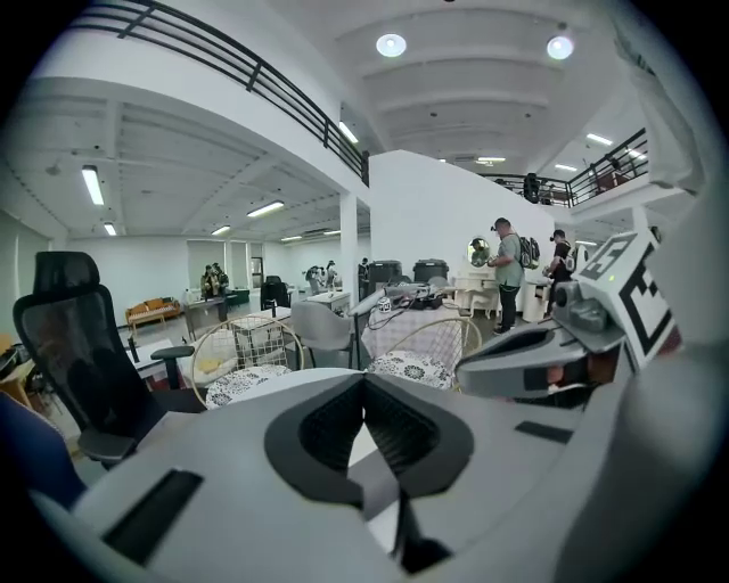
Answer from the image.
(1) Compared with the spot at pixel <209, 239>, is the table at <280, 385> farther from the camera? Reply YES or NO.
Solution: NO
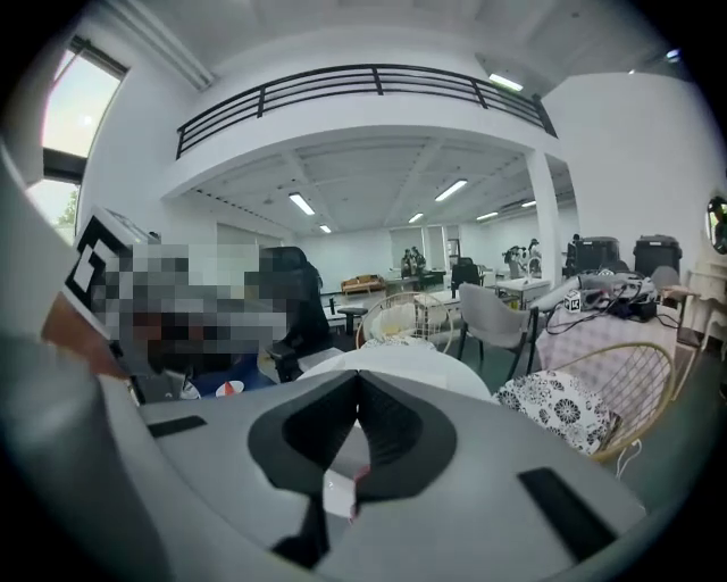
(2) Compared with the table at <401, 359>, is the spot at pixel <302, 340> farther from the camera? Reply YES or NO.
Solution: YES
